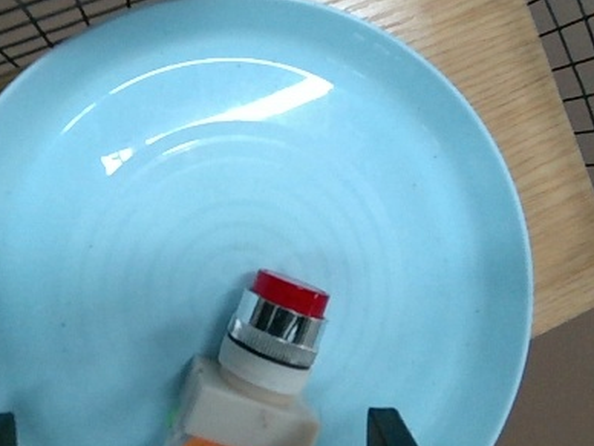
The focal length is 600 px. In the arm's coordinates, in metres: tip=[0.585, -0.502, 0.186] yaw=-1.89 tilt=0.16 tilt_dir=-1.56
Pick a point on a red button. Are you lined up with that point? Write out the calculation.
Red button: at (251, 416)
Where the gripper would land: (195, 424)
Error right in the image ≈ 0.014 m
Error up in the image ≈ 0.005 m
Image right, in the arm's axes = (cos(yaw), sin(yaw)) = (cos(-1.89), sin(-1.89)) = (-0.314, -0.949)
Image up, in the arm's axes = (-sin(yaw), cos(yaw)) = (0.949, -0.314)
Move = error right * image right + error up * image up = 0.014 * (-0.314, -0.949) + 0.005 * (0.949, -0.314) = (0.000, -0.015) m
Goal = tip + move = (0.585, -0.502) + (0.000, -0.015) = (0.585, -0.517) m
Length of the move = sqrt(0.000^2 + (-0.015)^2) = 0.015 m
Lined up (within 0.02 m)? 0.015 < 0.02, so yes
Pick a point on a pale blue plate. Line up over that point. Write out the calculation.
Pale blue plate: at (198, 163)
Where the gripper would land: (195, 424)
Error right in the image ≈ 0.004 m
Error up in the image ≈ 0.073 m
Image right, in the arm's axes = (cos(yaw), sin(yaw)) = (cos(-1.89), sin(-1.89)) = (-0.314, -0.949)
Image up, in the arm's axes = (-sin(yaw), cos(yaw)) = (0.949, -0.314)
Move = error right * image right + error up * image up = 0.004 * (-0.314, -0.949) + 0.073 * (0.949, -0.314) = (0.068, -0.027) m
Goal = tip + move = (0.585, -0.502) + (0.068, -0.027) = (0.653, -0.529) m
Length of the move = sqrt(0.068^2 + (-0.027)^2) = 0.073 m
Lined up to begin with (within 0.02 m)? 0.073 >= 0.02, so no
